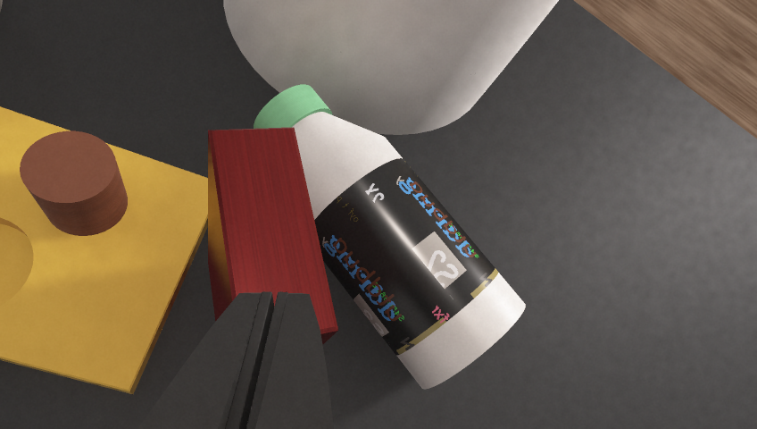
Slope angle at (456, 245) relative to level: 16°
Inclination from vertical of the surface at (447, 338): 48°
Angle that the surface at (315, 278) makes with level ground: 0°
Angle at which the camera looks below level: 59°
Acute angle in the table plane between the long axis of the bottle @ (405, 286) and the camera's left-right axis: 49°
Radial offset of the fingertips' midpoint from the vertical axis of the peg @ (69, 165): 8.5 cm
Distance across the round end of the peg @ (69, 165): 2.6 cm
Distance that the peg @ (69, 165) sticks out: 2.6 cm
